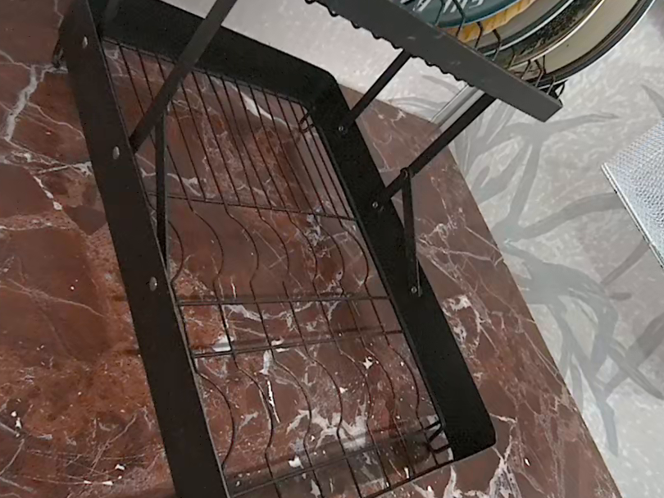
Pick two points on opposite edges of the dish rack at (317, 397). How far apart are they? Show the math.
True size ≈ 33.6 cm
Edge pixels: (106, 211), (558, 104)
Apparent size = √((558 - 106)² + (211 - 104)²) = 464 px
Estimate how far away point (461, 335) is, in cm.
67.3
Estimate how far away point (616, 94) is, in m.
0.82
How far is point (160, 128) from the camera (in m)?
0.35
